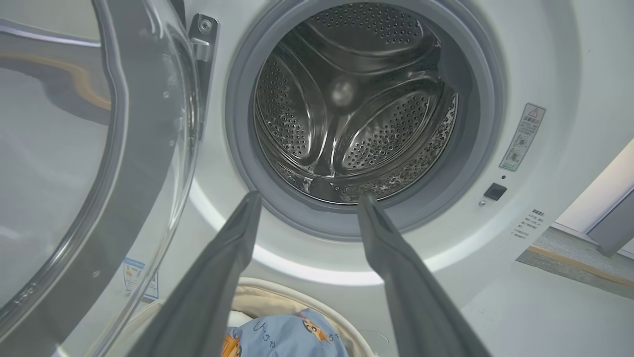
**Question:** I'd like the distance from the camera to the surface at (531, 233). Report lengths in centimeters. Digits only.
**Answer:** 33.3

**Question:** Kindly provide the distance between the surface at (218, 217) and the surface at (280, 133). Report lengths in centimeters. Digits only.
**Answer:** 33.6

**Question:** How far does the camera sit from the surface at (218, 217) (centimeters)? Digits only.
**Answer:** 36.5

**Question:** i need the depth for the surface at (202, 74)
Report lengths in centimeters. Digits only.
**Answer:** 25.9

